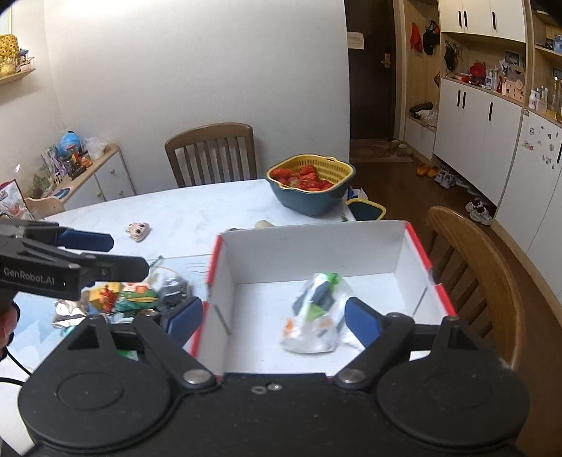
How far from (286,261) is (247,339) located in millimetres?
133

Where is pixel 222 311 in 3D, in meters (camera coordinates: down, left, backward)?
(0.098, 0.072, -0.344)

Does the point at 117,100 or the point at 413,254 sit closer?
the point at 413,254

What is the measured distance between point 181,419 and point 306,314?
0.961ft

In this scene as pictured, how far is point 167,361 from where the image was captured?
6.0 centimetres

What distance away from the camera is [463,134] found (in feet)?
5.496

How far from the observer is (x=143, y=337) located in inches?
2.79

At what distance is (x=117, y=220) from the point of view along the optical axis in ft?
2.161

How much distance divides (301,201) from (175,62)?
42.64 inches

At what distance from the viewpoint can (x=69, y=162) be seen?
1.012 meters

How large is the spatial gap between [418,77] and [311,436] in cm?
332.2

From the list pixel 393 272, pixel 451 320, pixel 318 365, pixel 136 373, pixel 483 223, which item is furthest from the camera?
pixel 483 223

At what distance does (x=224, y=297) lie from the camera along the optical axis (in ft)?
1.186

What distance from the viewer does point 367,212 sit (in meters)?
1.402

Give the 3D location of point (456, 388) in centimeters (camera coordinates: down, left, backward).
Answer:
(3.6, -4.3, -4.4)

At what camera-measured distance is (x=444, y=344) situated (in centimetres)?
6.6

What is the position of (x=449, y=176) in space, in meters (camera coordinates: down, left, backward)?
(-0.595, -1.631, -2.016)

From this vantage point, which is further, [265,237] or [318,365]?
[265,237]

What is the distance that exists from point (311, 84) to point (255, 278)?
1.137 m

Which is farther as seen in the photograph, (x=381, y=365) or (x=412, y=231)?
(x=412, y=231)

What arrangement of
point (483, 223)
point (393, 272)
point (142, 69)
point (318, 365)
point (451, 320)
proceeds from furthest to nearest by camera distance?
point (483, 223) > point (142, 69) > point (393, 272) > point (318, 365) > point (451, 320)

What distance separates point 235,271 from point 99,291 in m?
0.270

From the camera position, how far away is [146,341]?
0.069 meters
